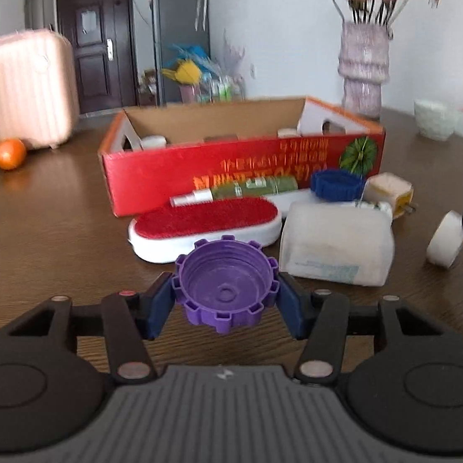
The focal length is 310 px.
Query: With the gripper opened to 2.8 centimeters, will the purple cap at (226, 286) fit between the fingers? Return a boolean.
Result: false
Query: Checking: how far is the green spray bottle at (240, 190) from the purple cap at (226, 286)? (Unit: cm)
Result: 16.4
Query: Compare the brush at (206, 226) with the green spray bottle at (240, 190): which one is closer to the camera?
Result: brush
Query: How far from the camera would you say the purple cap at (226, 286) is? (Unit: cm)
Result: 14.9
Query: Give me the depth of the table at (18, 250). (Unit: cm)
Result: 26.6
